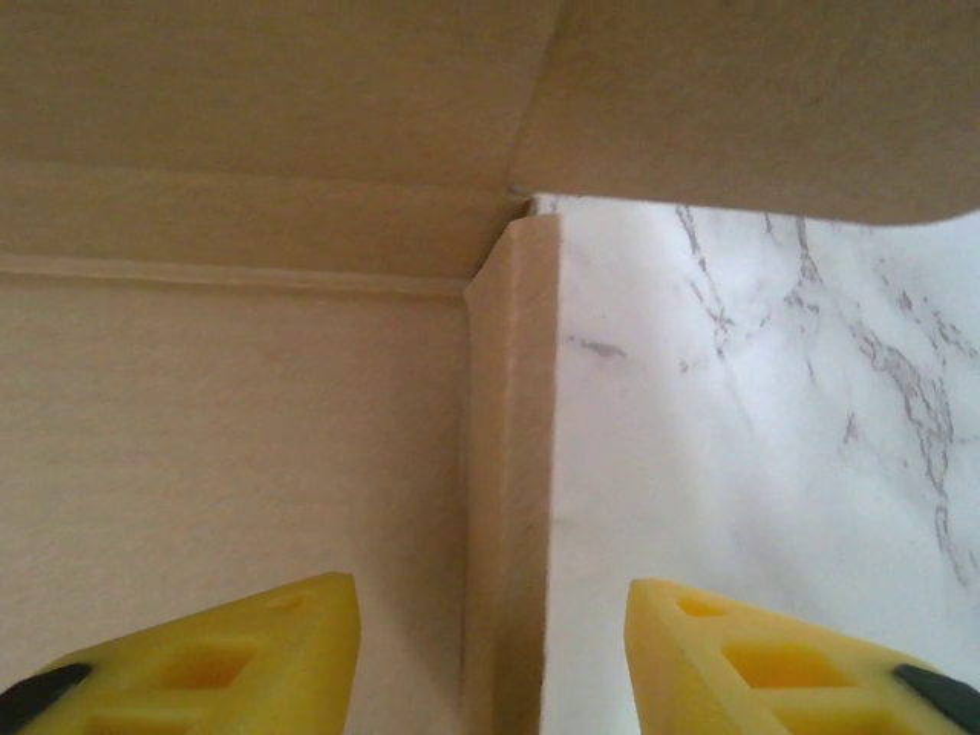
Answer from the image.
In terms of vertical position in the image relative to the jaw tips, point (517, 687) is further down.
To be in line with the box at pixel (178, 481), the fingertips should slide 7 centimeters to the left.
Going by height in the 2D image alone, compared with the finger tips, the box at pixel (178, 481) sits higher.
